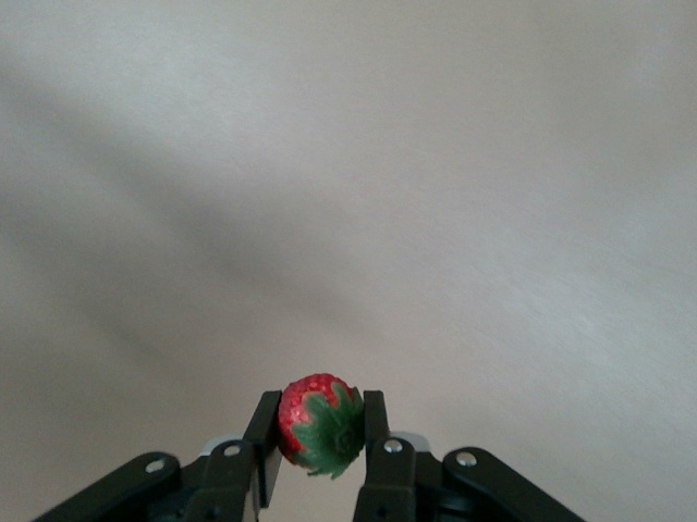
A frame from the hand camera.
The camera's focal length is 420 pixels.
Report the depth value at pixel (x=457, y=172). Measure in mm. 320 millimeters
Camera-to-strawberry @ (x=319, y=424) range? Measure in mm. 131 millimeters
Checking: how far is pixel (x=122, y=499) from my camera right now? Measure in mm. 97 millimeters
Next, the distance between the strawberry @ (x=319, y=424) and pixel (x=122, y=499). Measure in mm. 55 millimeters
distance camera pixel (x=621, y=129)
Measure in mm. 307 millimeters
